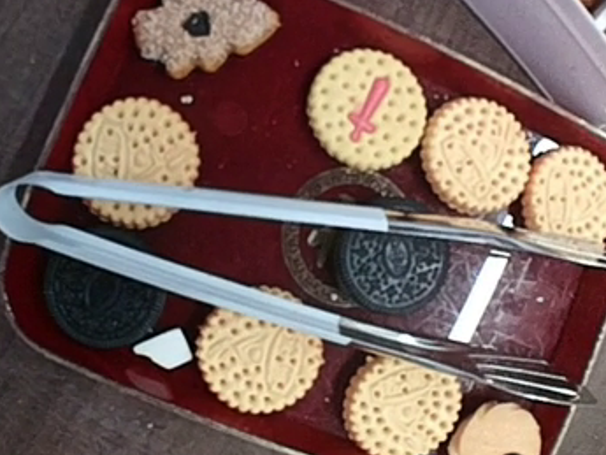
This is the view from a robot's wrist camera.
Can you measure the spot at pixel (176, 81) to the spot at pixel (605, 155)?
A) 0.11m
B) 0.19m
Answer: B
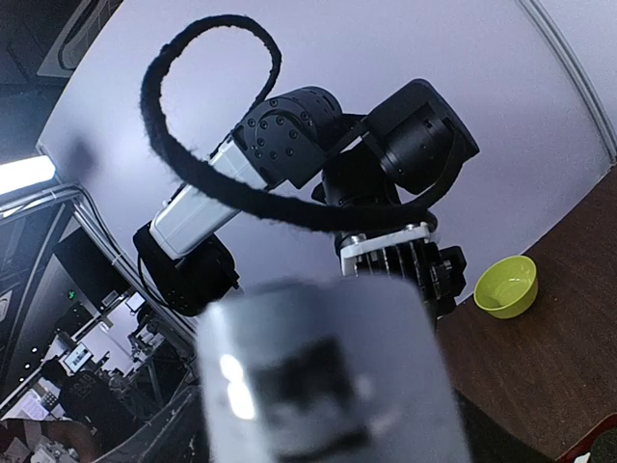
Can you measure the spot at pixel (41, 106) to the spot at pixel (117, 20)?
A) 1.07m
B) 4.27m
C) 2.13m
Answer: C
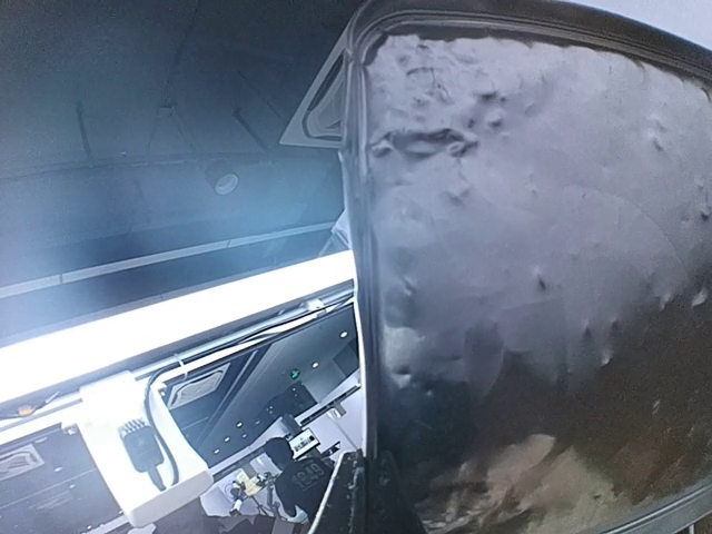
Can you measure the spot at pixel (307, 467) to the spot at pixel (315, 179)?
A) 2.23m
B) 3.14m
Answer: A
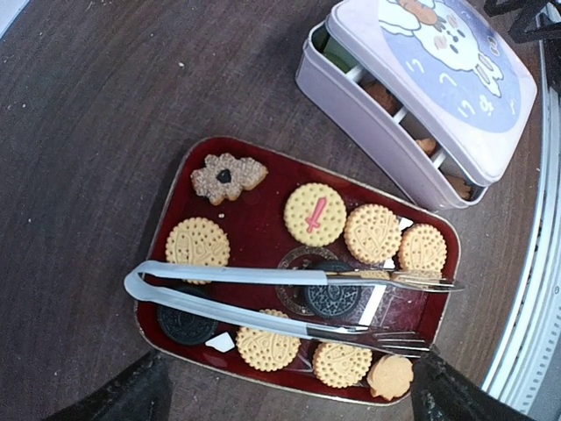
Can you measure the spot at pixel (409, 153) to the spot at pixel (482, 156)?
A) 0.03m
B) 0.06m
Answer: B
